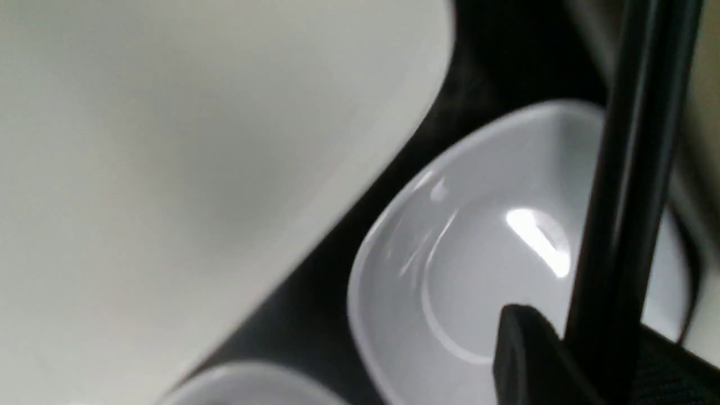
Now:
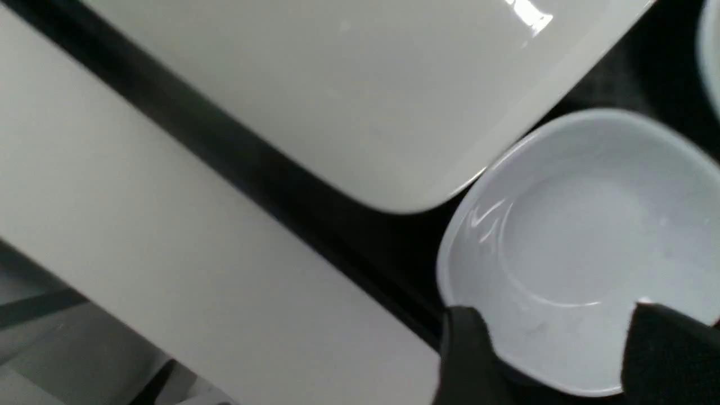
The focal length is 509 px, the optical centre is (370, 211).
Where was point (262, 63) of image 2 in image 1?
out of view
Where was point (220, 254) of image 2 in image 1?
out of view
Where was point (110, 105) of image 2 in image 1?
out of view
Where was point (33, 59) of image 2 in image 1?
out of view
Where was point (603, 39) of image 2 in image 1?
[275, 273]
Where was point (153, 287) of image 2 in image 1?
out of view
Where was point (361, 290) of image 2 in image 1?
out of view
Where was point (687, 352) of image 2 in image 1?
on the gripper
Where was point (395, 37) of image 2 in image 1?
[82, 247]
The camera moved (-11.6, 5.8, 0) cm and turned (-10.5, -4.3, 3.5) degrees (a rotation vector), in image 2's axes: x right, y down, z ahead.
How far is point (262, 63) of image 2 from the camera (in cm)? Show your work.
Same point in image 1: out of view, so can't triangulate
Depth ~ 23.0 cm
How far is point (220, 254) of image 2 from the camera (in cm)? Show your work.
Same point in image 1: out of view, so can't triangulate
Depth ~ 26.2 cm
